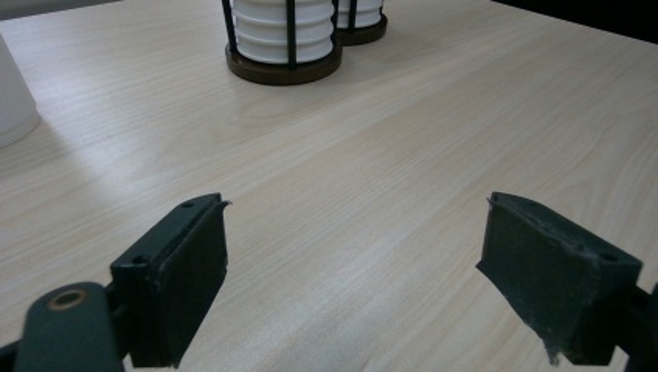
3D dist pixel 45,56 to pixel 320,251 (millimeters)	339
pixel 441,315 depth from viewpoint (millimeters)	143
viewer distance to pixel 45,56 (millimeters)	315
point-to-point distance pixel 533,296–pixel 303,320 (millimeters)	91
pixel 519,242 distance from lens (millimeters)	79
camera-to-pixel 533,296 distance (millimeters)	76
